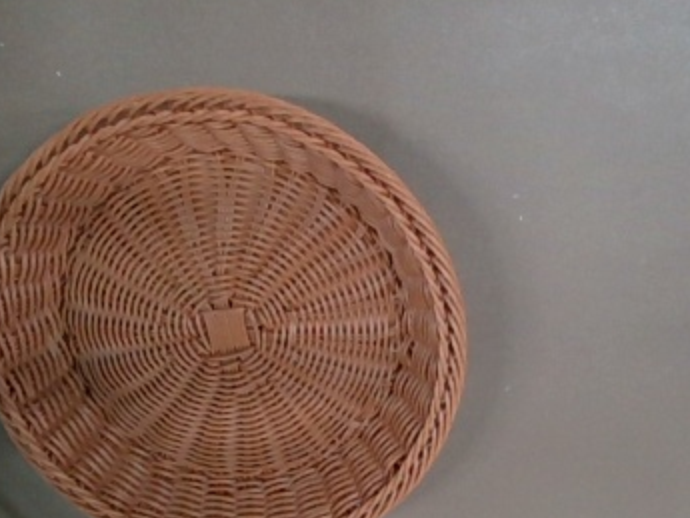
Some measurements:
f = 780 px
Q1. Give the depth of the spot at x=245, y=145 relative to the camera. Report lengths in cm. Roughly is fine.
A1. Looks like 46 centimeters.

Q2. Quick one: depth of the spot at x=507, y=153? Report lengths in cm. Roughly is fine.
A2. I'd say 47 centimeters.

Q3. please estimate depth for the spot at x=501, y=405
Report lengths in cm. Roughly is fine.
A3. Somewhere near 51 centimeters.

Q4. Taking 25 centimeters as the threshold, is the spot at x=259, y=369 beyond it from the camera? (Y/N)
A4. Y.

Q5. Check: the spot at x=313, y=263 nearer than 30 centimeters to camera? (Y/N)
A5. N.

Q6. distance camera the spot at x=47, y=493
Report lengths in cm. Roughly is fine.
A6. That's 55 centimeters.

